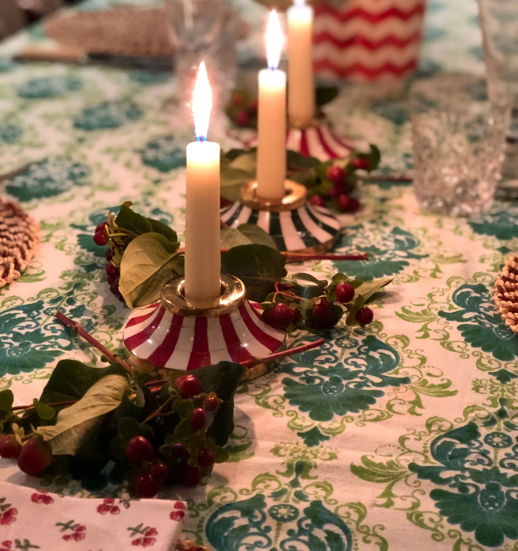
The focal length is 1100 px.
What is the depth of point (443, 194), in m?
0.909
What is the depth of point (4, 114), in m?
1.101
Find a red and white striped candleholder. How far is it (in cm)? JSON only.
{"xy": [201, 331], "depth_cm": 68.6}
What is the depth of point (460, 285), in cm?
78.7
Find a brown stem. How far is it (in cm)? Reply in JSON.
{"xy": [309, 255], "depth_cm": 81.0}
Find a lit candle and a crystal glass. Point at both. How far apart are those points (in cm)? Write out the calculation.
Lit candle: at (203, 204), depth: about 67.4 cm
Crystal glass: at (457, 144), depth: about 91.9 cm
Gap in the image plane: about 21.0 cm
Depth gap = 91.9 - 67.4 = 24.5 cm
Distance = sqrt(gap in the image plane^2 + depth gap^2) = sqrt(21.0^2 + 24.5^2) = 32.3 cm
